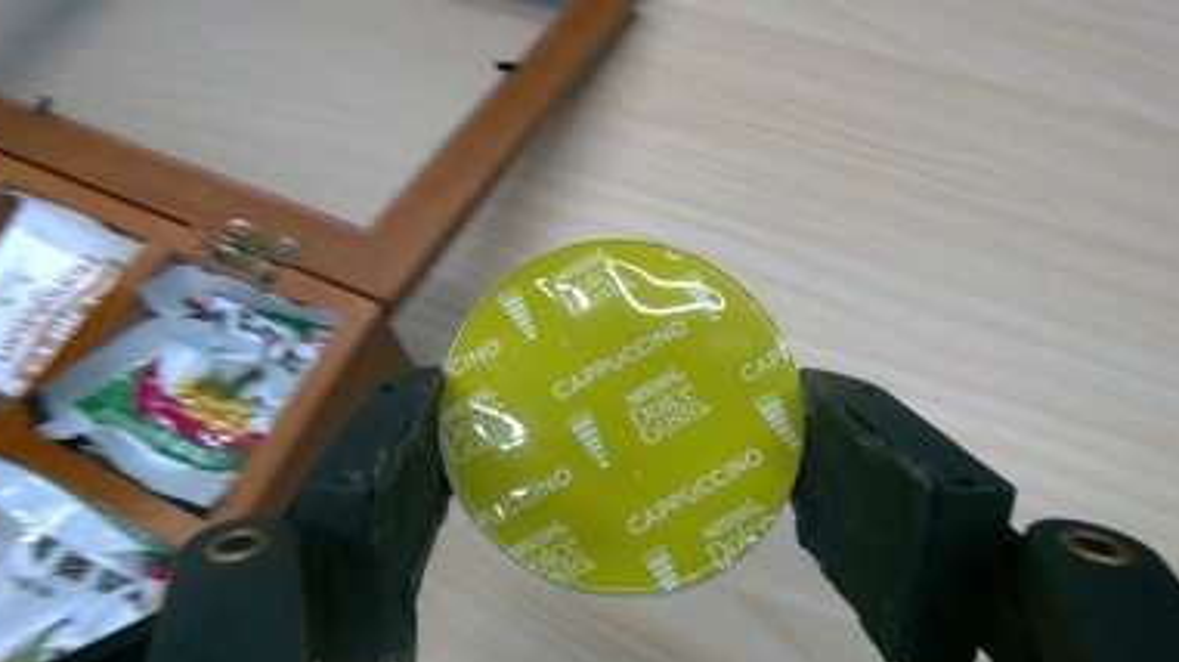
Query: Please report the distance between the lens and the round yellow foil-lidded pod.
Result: ~8.3cm
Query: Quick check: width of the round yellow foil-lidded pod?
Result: ~4.6cm
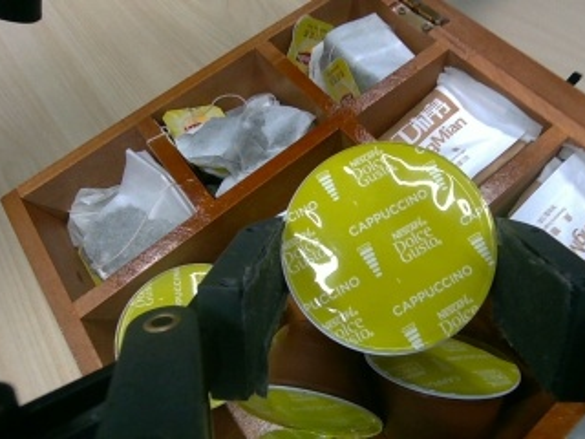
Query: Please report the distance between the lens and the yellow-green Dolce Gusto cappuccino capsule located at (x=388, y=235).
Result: ~8.4cm
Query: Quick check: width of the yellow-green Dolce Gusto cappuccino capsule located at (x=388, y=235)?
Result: ~4.6cm
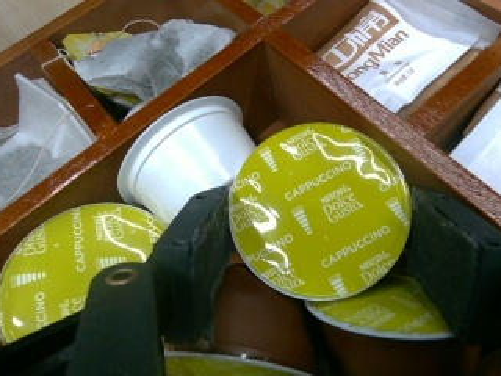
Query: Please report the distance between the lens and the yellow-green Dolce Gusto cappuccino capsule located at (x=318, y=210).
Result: ~8.4cm
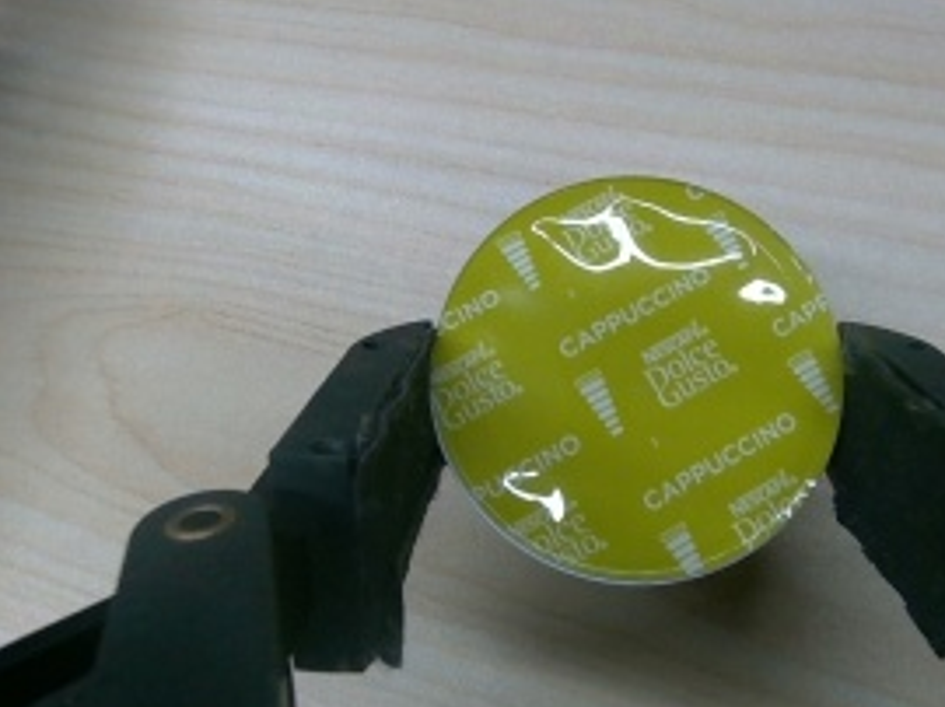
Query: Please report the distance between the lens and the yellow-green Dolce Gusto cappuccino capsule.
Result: ~8.3cm
